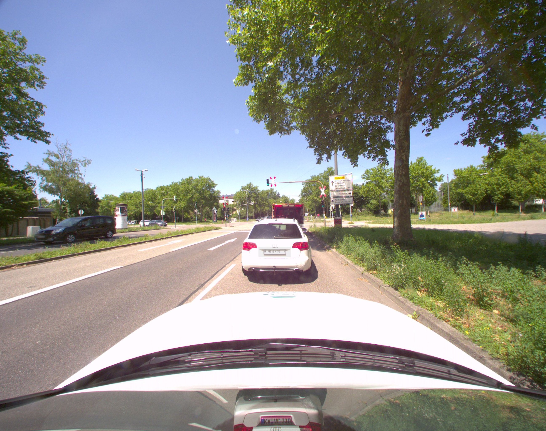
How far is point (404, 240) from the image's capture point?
25.1ft

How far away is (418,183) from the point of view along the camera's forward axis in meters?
47.2

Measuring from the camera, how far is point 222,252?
8621 millimetres

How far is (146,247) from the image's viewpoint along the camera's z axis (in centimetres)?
1055

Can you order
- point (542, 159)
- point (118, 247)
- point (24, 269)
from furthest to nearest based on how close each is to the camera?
point (542, 159) → point (118, 247) → point (24, 269)

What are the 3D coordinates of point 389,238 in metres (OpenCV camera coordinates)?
(4.27, 0.92, 7.76)

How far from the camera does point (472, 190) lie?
37.0 meters

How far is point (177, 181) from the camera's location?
7402 centimetres

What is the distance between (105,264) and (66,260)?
2.47 metres

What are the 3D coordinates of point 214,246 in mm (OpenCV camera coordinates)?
(-3098, 1596, 10147)

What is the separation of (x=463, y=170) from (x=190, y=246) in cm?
6195

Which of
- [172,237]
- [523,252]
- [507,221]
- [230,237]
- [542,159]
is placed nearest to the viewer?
[523,252]

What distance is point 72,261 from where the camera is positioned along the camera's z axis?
24.7ft

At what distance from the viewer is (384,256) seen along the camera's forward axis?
17.2ft

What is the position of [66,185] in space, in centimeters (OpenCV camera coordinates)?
(-3182, -426, 3089)

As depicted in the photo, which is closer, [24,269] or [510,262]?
[510,262]

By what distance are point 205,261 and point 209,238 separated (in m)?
8.12

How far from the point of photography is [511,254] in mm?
5538

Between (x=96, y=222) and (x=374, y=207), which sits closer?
(x=96, y=222)

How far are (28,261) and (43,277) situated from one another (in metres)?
3.12

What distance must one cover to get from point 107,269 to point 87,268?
2.71ft

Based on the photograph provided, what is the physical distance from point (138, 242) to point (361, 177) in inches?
2021

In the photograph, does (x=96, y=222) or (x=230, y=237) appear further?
(x=96, y=222)
